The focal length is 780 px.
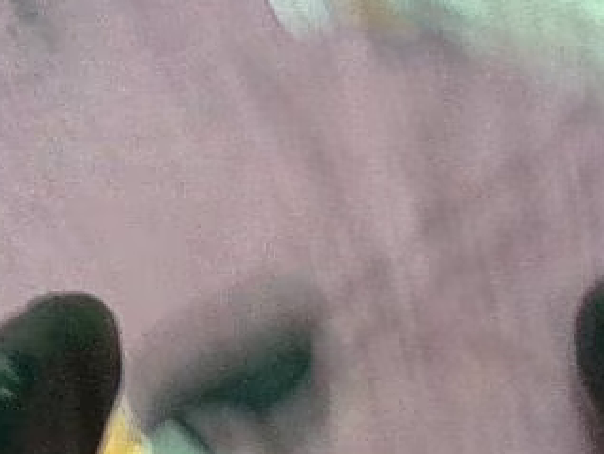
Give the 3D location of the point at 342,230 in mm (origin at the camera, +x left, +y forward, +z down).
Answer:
(-9, 163, 1)

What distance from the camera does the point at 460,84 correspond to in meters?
0.193

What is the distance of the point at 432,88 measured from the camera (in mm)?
190

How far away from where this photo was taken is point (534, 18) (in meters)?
0.225

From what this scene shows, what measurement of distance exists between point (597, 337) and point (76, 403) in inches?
2.57

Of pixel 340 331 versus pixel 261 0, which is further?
pixel 261 0

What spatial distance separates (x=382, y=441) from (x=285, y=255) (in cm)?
4.4

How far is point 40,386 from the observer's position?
7.5cm

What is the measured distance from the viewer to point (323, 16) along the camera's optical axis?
205mm

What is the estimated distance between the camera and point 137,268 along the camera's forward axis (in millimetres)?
167

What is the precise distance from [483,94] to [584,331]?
0.330 feet

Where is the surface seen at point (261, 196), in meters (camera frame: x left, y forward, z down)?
(0.009, 0.174, -0.007)

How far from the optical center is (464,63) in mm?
200

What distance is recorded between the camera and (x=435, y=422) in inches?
5.72

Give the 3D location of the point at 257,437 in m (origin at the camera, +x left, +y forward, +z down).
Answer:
(0.008, 0.136, 0.038)

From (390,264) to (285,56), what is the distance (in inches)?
2.69

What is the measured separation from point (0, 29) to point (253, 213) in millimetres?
106

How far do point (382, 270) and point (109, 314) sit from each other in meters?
0.066

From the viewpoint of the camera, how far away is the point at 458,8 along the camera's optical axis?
0.218 metres

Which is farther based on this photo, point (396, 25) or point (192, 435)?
point (396, 25)
